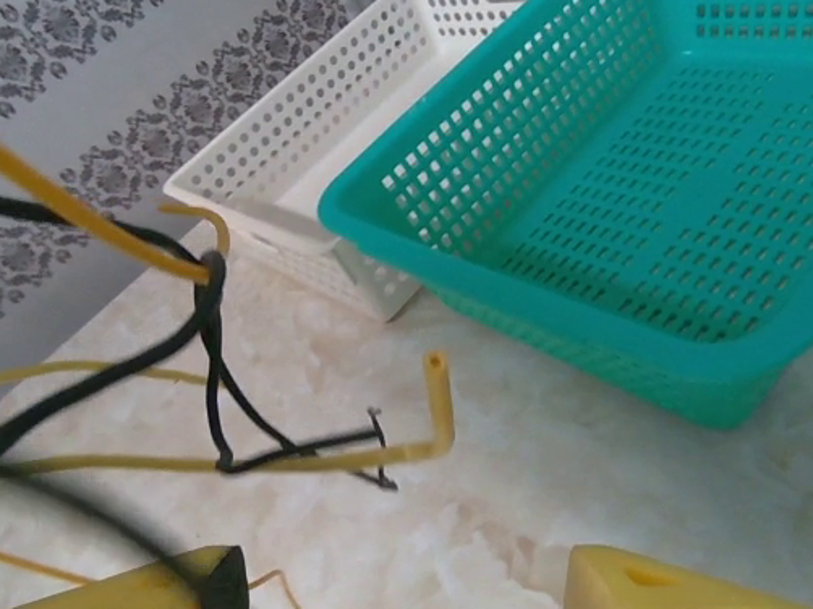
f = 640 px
- How far does the TCP still need to travel forward to reach the level of the teal basket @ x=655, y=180 in inches? Roughly is fine.
- 14 inches
- Which side of the fingers is the teal basket on, and how far over in inches? Roughly is fine.
- Right by 6 inches
